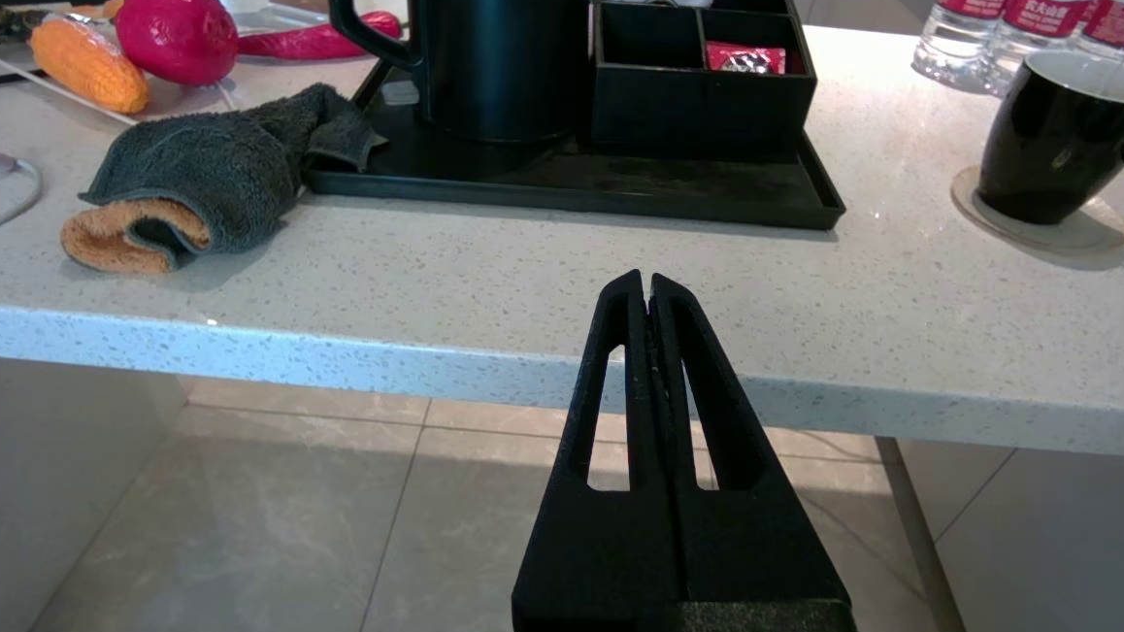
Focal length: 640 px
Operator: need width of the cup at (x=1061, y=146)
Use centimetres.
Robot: 8.6 centimetres
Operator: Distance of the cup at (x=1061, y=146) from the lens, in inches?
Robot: 16.1 inches
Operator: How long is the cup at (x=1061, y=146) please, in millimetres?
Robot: 127 millimetres
